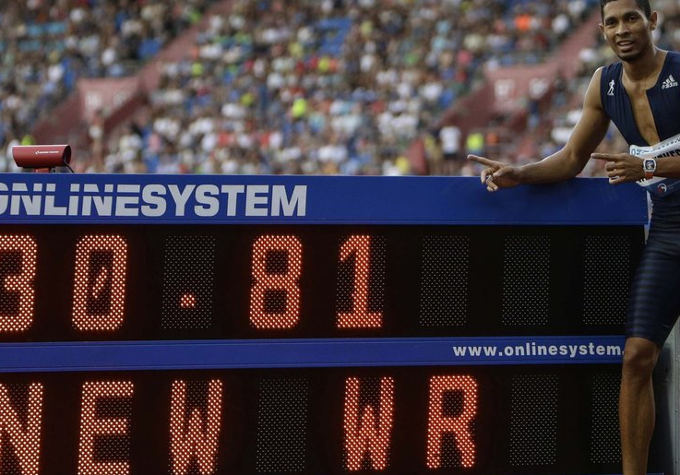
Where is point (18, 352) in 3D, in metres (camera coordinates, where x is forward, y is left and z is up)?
(11.24, 1.25, -0.45)

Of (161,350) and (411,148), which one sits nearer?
(161,350)

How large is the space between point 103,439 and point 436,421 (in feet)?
5.01

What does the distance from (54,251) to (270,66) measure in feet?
200

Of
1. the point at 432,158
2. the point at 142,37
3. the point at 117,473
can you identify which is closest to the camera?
the point at 117,473

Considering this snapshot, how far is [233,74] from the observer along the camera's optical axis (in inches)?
2857

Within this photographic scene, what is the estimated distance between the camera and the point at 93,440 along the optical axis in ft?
37.5

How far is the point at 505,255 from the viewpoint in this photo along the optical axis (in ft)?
40.5

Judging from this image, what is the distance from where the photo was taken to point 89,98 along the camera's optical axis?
75418 mm

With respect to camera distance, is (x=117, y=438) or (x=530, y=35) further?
(x=530, y=35)

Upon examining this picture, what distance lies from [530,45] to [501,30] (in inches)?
72.3

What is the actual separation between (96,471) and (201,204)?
1163mm

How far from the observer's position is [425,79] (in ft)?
219

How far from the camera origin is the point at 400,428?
1207 centimetres

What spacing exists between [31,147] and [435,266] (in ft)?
5.82

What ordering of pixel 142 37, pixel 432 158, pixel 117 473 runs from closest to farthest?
pixel 117 473 < pixel 432 158 < pixel 142 37

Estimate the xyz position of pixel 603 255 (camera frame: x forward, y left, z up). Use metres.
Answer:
(12.61, -1.16, -0.08)

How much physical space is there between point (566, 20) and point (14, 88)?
18158 millimetres

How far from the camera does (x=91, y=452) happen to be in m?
11.4

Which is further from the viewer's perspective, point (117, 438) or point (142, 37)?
point (142, 37)

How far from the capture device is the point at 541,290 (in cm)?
1245

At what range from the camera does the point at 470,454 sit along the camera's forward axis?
12.2 metres

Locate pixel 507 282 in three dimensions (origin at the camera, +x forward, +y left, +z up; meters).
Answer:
(12.36, -0.72, -0.19)
